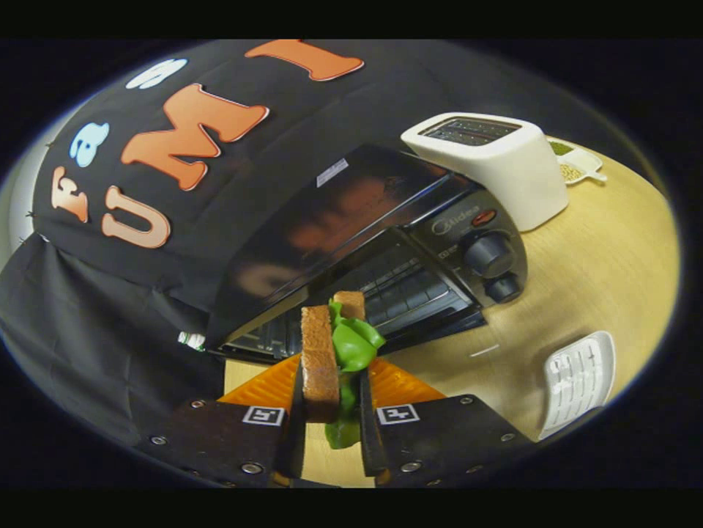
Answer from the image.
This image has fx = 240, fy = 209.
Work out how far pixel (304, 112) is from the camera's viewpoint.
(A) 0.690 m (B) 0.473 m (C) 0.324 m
(B) 0.473 m

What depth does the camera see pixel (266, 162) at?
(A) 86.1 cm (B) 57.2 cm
(B) 57.2 cm

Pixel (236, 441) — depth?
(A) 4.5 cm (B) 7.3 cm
(A) 4.5 cm

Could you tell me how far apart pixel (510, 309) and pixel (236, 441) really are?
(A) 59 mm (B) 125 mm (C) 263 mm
(C) 263 mm

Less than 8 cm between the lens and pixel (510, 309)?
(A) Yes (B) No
(B) No

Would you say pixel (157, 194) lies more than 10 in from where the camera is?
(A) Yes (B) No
(A) Yes

